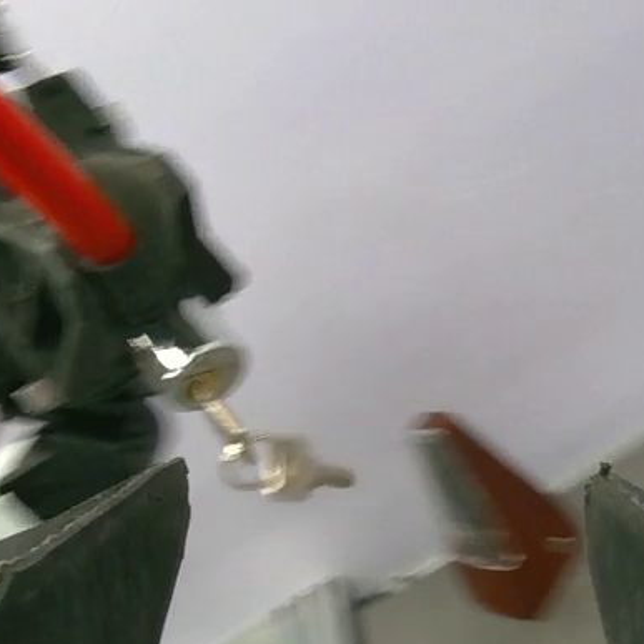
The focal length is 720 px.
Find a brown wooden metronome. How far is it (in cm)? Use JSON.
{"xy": [515, 531], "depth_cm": 65.2}
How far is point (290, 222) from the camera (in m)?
0.673
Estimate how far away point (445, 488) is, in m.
0.621
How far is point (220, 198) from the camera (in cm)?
65.1
